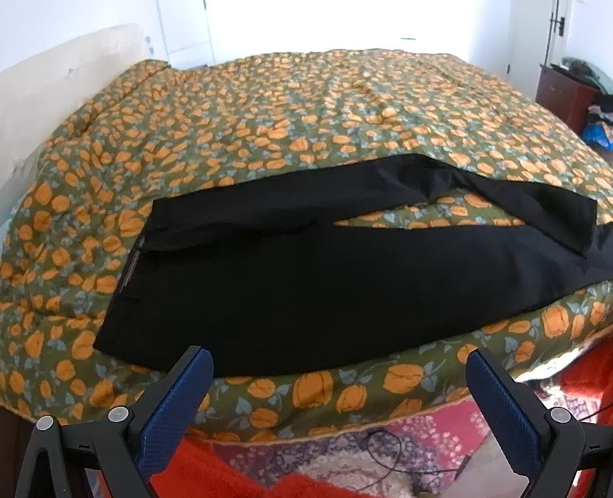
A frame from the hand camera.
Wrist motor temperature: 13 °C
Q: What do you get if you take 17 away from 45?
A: 28
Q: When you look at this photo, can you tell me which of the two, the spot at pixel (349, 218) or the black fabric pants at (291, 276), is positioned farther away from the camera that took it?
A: In terms of distance to the camera, between the spot at pixel (349, 218) and the black fabric pants at (291, 276) the larger belongs to the spot at pixel (349, 218).
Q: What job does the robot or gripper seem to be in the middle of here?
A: Probably folding clothing
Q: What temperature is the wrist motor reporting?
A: 13 °C
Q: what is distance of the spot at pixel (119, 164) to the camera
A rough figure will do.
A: Looking through the camera, the spot at pixel (119, 164) is about 75 centimeters away.
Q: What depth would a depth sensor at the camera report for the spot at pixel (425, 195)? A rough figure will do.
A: In camera coordinates, the spot at pixel (425, 195) has a depth of 51 centimeters.
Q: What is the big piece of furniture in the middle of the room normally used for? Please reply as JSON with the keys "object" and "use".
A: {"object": "bed", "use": "sleeping and resting"}
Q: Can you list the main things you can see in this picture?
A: Black pants, bed, patterned bedspread, gripper fingers, patterned rug, red fabric, cable, doors
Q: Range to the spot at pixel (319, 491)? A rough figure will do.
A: The photo places the spot at pixel (319, 491) at a depth of 19 centimeters.
